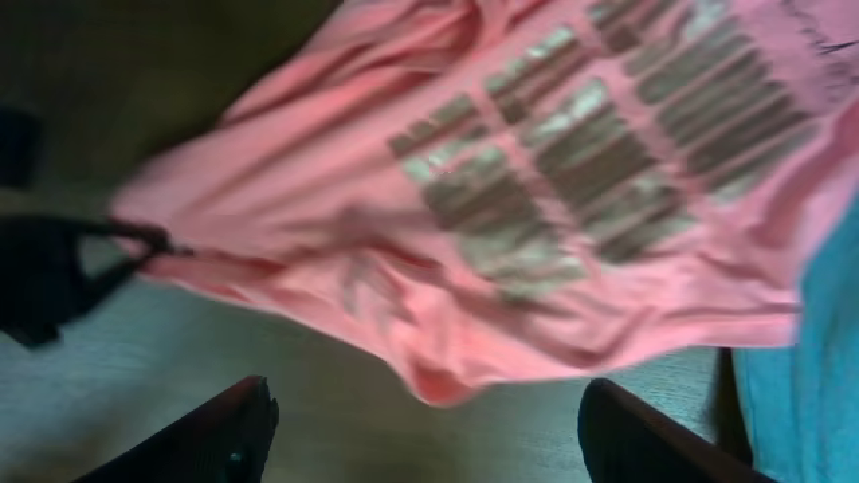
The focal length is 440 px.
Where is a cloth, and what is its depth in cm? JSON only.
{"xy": [524, 188], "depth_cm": 29.8}
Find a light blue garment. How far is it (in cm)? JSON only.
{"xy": [797, 381], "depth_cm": 27.7}
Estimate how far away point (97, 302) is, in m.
0.279
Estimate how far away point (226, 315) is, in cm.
34.7
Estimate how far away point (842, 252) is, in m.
0.263
